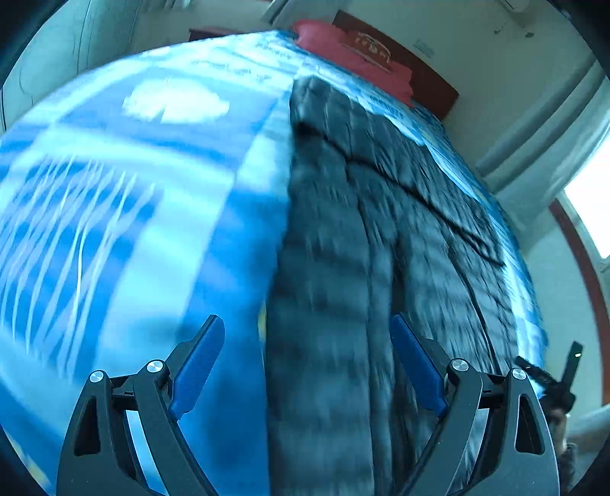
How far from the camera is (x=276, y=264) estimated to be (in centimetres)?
17.6

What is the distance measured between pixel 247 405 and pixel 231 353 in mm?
34

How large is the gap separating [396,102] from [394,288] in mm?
1280

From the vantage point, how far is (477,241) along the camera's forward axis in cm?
38.5

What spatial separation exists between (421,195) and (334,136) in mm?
159

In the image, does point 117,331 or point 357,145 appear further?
point 357,145

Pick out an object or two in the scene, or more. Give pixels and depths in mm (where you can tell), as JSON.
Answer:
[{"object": "red pillow", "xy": [343, 50]}, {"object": "dark quilted puffer jacket", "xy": [343, 237], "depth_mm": 190}]

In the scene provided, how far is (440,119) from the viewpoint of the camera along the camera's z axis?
1.49m

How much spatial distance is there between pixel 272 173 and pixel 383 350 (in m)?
0.20

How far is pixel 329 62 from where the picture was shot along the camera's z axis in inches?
37.25

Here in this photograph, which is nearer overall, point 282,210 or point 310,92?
point 282,210

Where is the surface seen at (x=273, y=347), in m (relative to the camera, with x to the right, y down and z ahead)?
(-0.021, 0.055, 0.132)

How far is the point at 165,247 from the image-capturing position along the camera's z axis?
0.476 ft

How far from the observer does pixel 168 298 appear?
0.420ft

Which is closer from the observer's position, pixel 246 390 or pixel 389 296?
pixel 246 390

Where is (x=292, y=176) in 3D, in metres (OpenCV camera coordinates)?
(-0.014, -0.077, 0.219)

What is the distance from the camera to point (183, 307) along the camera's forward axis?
0.13 metres

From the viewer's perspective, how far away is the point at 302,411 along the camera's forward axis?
11.2 centimetres
